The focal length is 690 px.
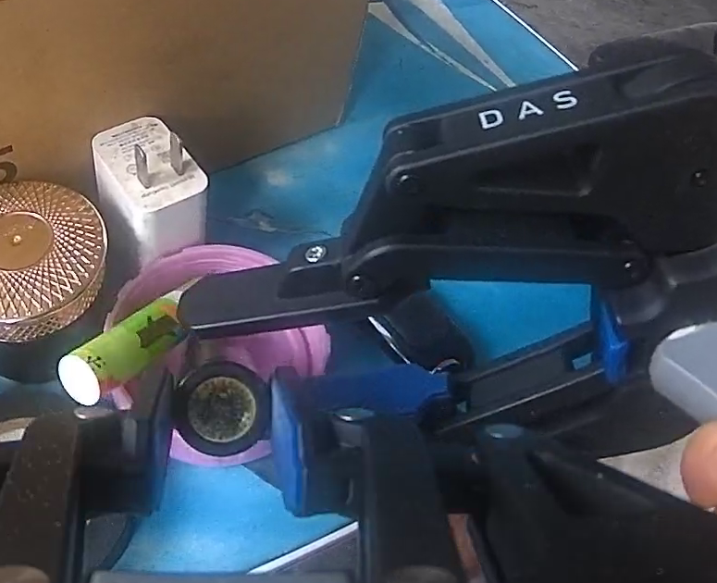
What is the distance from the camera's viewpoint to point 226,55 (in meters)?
0.229

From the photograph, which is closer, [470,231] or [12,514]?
[12,514]

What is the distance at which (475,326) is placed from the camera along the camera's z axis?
0.268 metres

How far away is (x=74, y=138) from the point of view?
0.213m

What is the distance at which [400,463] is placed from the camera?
91 millimetres

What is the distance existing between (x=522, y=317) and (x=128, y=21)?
184 millimetres

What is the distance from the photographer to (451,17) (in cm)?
41.2

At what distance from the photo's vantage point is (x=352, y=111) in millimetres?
331

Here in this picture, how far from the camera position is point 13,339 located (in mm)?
185

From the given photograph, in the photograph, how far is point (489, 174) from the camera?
133 mm

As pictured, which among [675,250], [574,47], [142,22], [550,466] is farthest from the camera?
[574,47]

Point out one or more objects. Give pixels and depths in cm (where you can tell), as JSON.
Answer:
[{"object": "green tube", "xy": [125, 343]}, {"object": "black cylinder", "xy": [222, 404], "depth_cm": 15.0}, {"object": "pink lid", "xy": [291, 340]}]

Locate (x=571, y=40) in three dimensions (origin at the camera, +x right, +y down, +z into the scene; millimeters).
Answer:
(470, -511, 1359)

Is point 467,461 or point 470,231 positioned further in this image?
point 470,231

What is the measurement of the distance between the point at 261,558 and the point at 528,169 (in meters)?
0.138

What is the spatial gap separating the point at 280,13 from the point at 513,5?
1341 millimetres

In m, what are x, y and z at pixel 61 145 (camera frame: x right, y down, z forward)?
(-0.098, -0.048, 0.212)

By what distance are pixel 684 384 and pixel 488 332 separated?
0.403 ft
